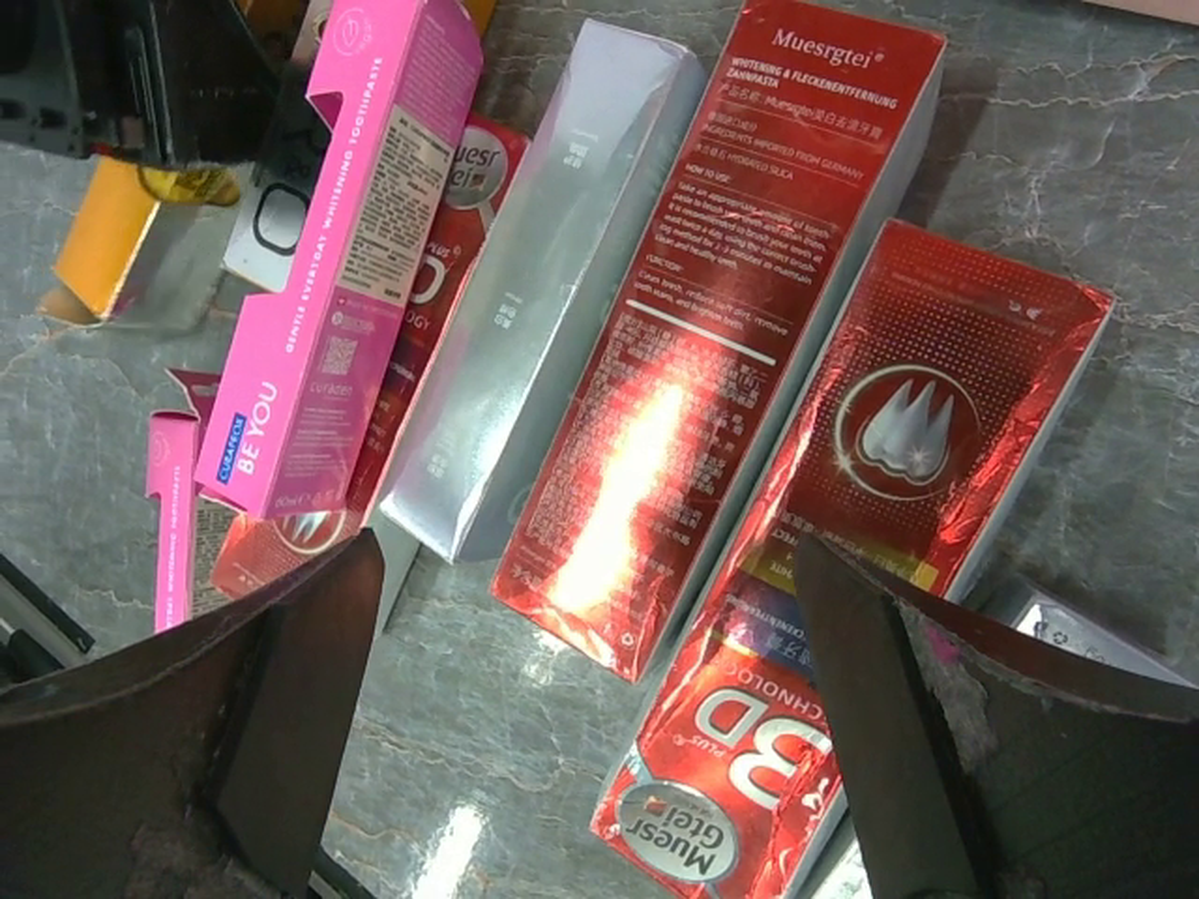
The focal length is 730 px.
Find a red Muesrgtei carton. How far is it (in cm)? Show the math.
Pixel: (810, 132)
Endpoints: (622, 287), (808, 367)
Size in pixels = sqrt((808 - 622)^2 + (367 - 287)^2) = 202 px
Real size ≈ 5.8 cm
Distance from the camera = focal length * real size / size in pixels = 730 * 5.8 / 202 = 21.0 cm
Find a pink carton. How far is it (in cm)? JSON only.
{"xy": [398, 66], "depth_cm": 20.4}
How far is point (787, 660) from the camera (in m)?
0.198
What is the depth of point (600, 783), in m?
0.261
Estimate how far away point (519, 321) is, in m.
0.223
